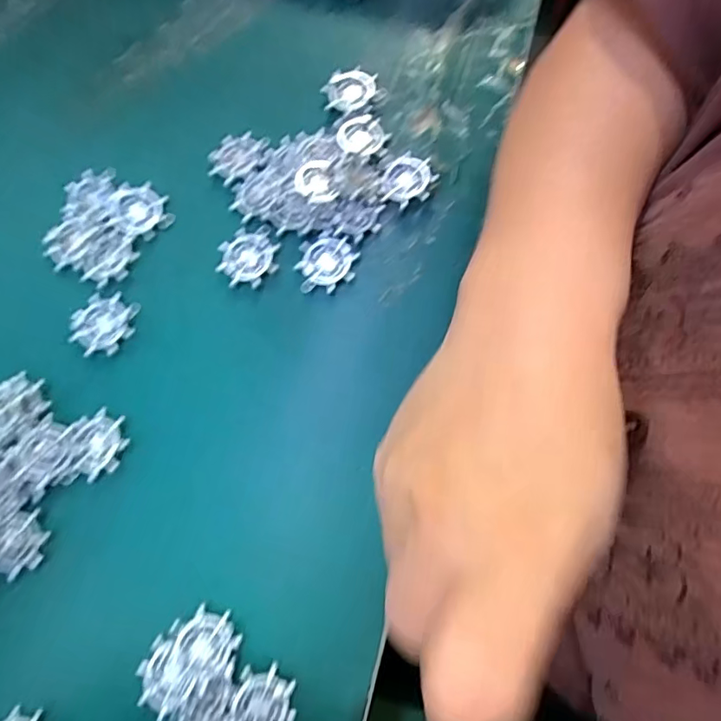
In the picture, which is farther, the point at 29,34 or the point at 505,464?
the point at 29,34

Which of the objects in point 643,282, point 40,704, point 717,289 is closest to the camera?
point 717,289

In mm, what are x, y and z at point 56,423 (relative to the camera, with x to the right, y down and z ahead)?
(-155, 32, 259)

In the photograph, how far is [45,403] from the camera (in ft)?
0.862

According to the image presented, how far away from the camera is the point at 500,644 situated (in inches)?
4.47

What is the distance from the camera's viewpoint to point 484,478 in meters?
0.132

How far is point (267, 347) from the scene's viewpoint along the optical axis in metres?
0.270

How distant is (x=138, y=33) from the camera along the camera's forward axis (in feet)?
1.037

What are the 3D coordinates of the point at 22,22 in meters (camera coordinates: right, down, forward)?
(-0.211, -0.211, 0.317)

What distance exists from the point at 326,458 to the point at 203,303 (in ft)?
0.350

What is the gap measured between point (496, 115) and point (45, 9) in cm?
29.0

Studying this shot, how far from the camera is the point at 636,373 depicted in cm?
18.9

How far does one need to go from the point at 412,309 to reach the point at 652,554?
158 mm

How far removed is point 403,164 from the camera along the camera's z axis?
11.28 inches

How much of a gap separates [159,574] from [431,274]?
0.208 meters

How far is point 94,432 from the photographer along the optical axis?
0.261 metres

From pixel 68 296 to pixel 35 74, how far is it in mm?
149

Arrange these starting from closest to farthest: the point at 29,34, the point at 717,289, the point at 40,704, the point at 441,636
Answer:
the point at 441,636 → the point at 717,289 → the point at 40,704 → the point at 29,34

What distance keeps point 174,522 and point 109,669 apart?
0.072m

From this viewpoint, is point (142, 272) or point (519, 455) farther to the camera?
point (142, 272)

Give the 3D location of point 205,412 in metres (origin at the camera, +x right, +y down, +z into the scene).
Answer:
(-0.081, 0.027, 0.266)

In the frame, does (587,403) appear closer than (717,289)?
Yes

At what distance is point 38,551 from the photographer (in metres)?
0.251
